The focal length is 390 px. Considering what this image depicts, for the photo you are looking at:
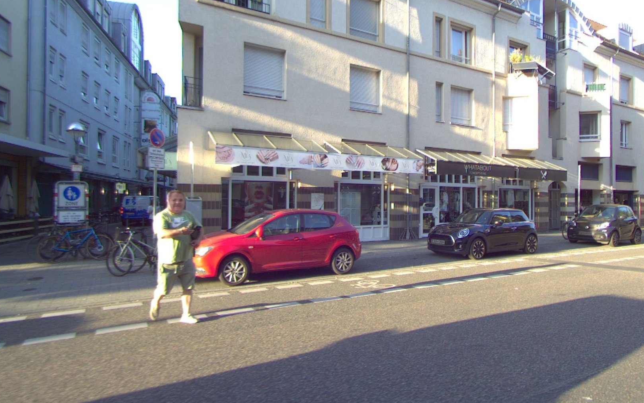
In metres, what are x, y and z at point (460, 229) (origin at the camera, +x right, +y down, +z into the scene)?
(3.96, 0.75, 10.91)

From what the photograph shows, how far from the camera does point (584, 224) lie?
48.2 feet

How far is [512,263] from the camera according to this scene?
9422mm

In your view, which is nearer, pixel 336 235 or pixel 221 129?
pixel 336 235

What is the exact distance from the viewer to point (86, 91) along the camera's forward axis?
26939 mm

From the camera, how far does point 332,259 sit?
28.9ft

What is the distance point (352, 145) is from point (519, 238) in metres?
6.56

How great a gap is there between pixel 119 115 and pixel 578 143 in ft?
112

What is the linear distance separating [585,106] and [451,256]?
654 inches

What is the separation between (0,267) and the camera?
30.8ft

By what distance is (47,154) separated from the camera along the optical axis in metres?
21.8

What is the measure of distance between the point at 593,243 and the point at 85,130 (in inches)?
1166

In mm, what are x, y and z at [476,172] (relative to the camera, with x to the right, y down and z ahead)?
(6391, -1162, 15749)

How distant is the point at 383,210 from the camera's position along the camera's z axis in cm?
1708

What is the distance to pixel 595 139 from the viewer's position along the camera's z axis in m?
21.0

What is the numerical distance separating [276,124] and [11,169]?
1544 cm

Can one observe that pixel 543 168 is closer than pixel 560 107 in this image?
Yes

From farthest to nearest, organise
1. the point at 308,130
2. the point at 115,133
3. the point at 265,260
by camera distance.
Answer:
the point at 115,133 → the point at 308,130 → the point at 265,260

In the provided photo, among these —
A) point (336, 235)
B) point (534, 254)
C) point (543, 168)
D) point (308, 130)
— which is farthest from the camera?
point (543, 168)

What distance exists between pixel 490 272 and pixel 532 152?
13.7 meters

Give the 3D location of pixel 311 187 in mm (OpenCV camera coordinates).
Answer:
(-343, -482, 13800)

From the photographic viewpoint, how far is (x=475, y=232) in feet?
37.3

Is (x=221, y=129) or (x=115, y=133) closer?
(x=221, y=129)
